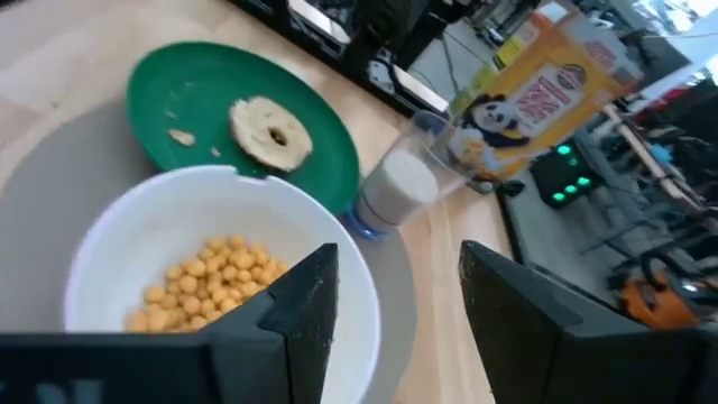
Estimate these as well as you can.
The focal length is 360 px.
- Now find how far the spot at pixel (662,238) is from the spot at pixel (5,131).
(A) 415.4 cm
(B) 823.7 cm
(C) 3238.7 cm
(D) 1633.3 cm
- A
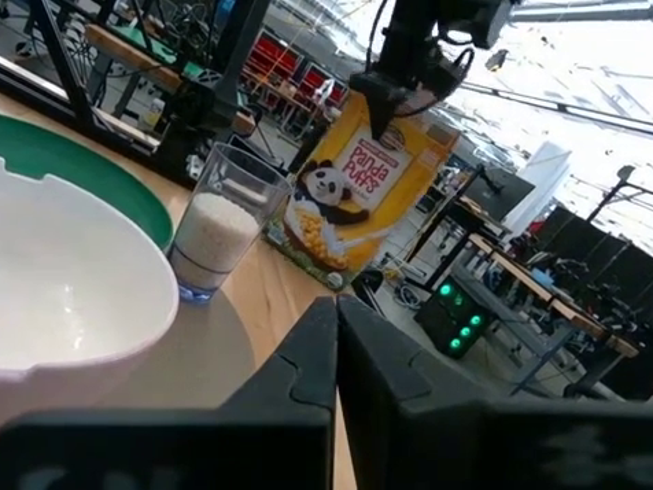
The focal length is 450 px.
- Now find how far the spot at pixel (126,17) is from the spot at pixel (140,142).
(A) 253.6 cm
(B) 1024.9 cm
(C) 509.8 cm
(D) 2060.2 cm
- A
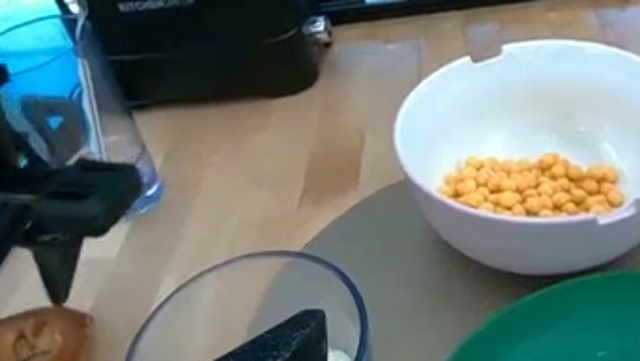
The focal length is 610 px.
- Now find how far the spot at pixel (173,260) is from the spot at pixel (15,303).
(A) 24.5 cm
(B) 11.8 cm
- B
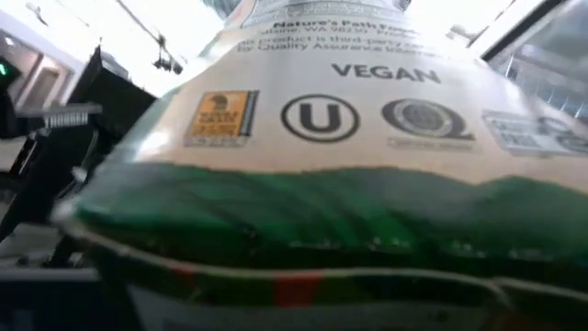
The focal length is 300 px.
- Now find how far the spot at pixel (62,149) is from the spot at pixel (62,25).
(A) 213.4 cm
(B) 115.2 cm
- A
